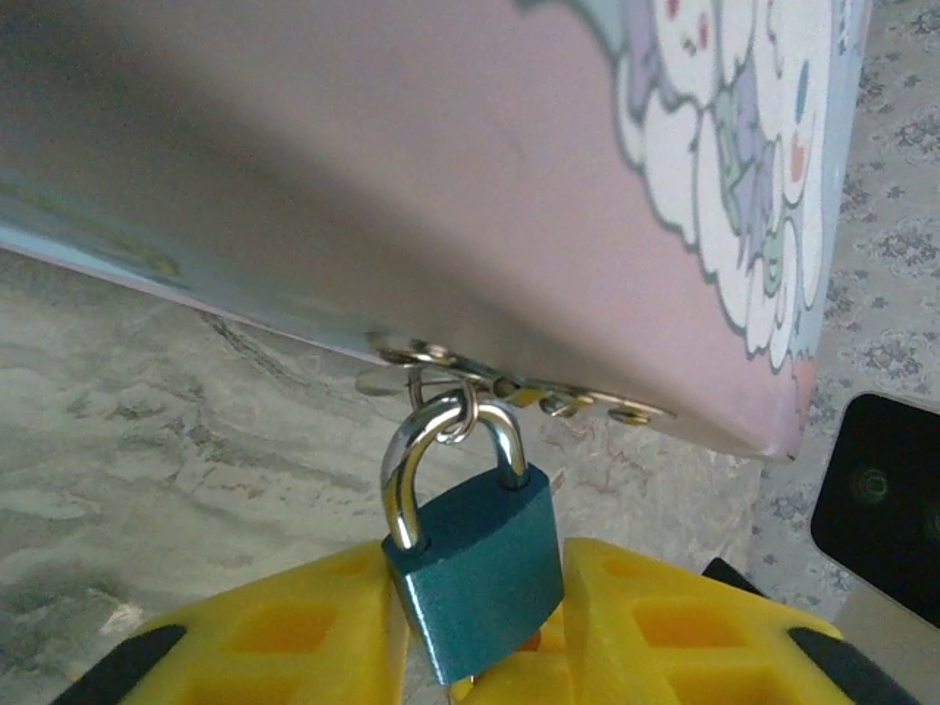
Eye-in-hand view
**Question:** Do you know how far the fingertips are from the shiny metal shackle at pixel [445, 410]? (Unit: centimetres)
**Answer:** 3.2

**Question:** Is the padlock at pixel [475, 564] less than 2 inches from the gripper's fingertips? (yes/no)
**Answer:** yes

